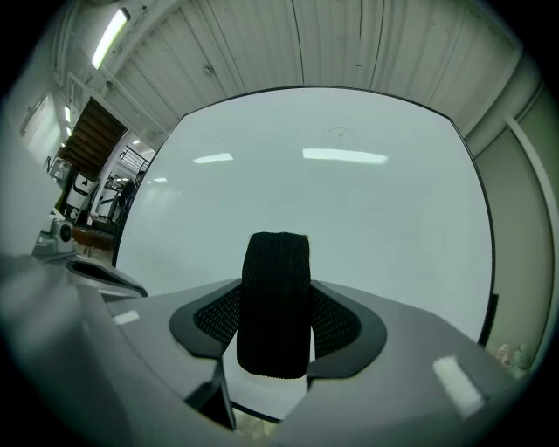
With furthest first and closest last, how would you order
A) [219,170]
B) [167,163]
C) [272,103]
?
[167,163]
[272,103]
[219,170]

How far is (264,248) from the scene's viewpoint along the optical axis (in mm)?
104

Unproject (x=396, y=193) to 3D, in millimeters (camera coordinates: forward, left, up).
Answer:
(178, -197, 47)

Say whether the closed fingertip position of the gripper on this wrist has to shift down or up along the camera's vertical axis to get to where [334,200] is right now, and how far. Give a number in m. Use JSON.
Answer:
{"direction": "up", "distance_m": 0.086}

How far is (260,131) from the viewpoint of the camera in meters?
0.29

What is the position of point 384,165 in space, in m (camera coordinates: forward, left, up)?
(0.195, -0.194, 0.103)

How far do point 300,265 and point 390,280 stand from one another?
166 mm

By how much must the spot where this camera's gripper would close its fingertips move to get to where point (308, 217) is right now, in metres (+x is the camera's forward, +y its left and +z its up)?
(0.097, -0.053, 0.058)

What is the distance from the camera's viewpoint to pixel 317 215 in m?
0.20

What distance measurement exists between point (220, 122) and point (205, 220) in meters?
0.34

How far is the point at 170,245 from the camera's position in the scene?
0.844 feet

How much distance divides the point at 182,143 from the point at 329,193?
525 millimetres

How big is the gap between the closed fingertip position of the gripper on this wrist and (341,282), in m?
0.12

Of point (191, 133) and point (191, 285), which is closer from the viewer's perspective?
point (191, 285)

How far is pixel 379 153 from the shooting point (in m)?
0.20

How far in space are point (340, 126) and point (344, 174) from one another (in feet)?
0.44

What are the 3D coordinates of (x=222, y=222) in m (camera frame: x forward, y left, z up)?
(0.238, 0.109, -0.002)

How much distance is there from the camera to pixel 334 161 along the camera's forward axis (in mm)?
220

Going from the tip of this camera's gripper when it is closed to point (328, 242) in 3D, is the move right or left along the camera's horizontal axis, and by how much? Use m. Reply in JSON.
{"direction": "right", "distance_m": 0.080}

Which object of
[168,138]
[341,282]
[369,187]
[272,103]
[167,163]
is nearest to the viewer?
[341,282]

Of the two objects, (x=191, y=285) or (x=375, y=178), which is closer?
(x=375, y=178)

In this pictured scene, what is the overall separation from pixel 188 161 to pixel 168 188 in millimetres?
99

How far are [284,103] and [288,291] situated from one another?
447mm

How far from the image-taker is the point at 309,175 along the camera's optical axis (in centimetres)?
22.3

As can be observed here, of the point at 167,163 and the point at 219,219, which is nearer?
the point at 219,219

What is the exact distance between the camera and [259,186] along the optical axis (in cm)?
24.0

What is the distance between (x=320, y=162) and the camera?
22.5 centimetres
